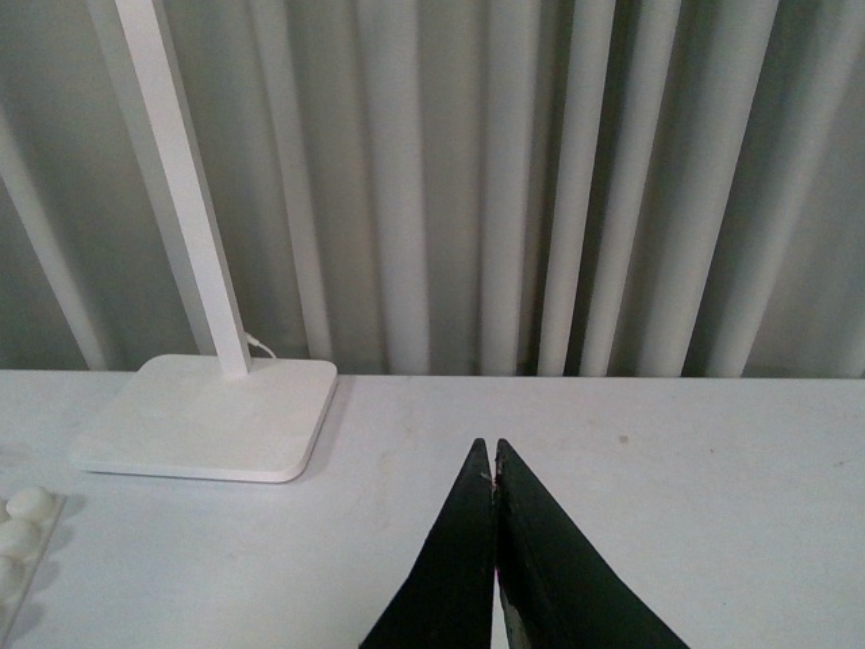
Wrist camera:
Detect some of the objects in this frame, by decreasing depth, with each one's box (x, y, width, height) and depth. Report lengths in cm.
1. white desk lamp: [72, 0, 265, 483], 49.1 cm
2. white ball: [5, 487, 49, 36], 39.3 cm
3. white egg tray: [0, 487, 65, 161], 38.9 cm
4. white ball: [0, 519, 41, 41], 37.3 cm

